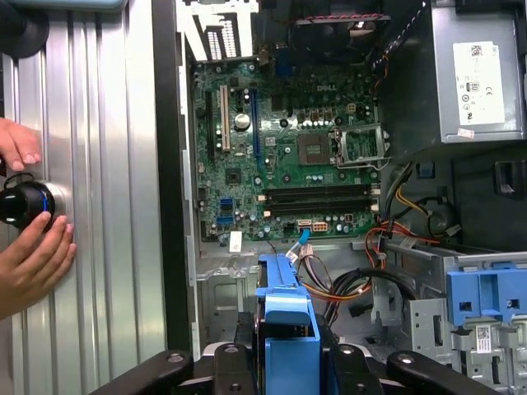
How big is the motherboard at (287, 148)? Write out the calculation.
Physical size ≈ 24.7 cm
Edge pixels: (196, 153), (384, 144)
Size in the image = √((384 − 196)² + (153 − 144)²) = 188 px
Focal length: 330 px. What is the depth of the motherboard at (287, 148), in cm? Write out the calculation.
Distance = focal length × physical size ÷ size in the image = 330 × 24.7 ÷ 188 = 43.4 cm
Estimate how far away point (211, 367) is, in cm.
10.5
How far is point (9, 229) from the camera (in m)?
0.420
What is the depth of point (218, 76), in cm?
44.1
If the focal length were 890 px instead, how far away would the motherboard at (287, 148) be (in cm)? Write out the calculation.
Distance = focal length × physical size ÷ size in the image = 890 × 24.7 ÷ 188 = 116.9 cm
